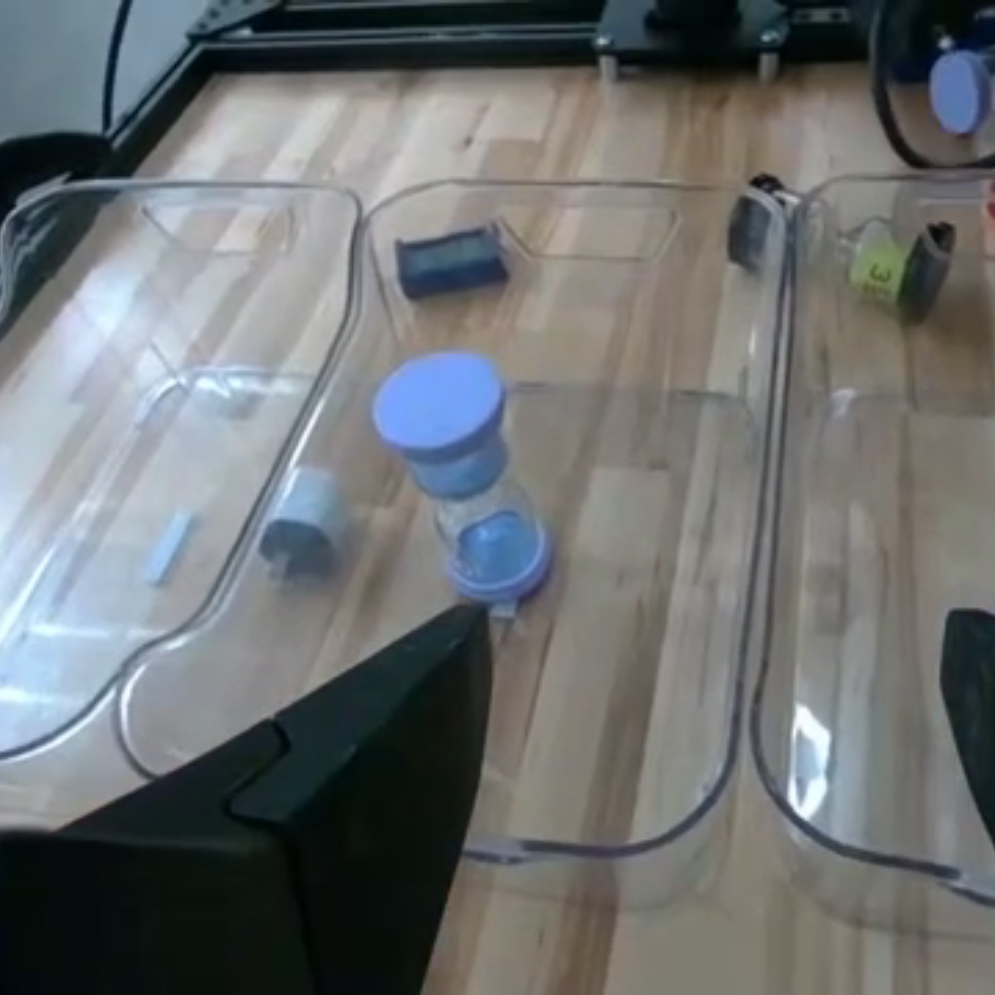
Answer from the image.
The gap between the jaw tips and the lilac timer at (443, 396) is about 214mm.
